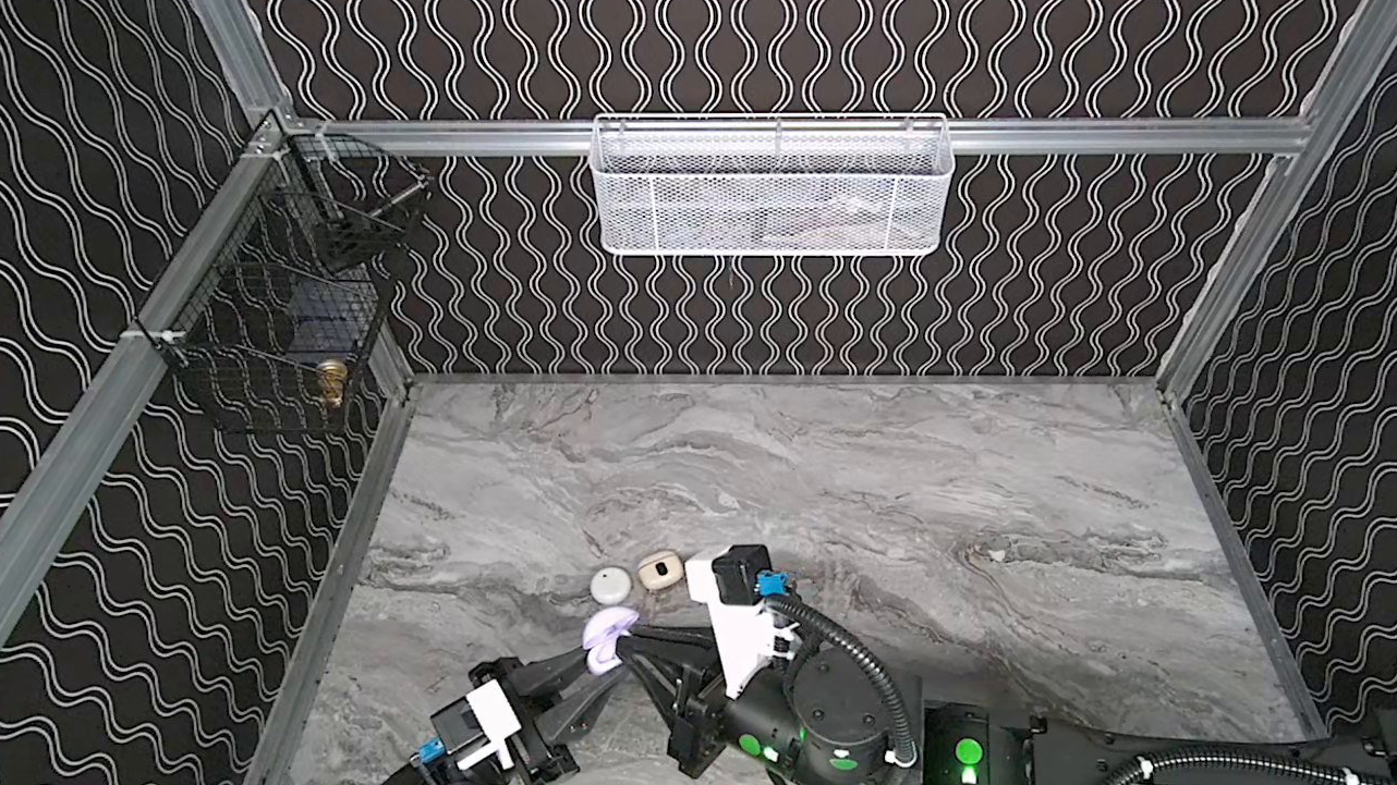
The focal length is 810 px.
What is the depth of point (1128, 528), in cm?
106.8
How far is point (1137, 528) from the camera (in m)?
1.067
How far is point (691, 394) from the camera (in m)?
1.215
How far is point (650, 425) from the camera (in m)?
1.172
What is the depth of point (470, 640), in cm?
96.6
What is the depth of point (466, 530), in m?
1.068
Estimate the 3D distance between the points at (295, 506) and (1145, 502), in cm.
109.8
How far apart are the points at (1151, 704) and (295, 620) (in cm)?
101.6
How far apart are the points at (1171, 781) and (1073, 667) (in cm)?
52.2
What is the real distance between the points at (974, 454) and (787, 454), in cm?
26.3
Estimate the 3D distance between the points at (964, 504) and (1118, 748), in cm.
63.8
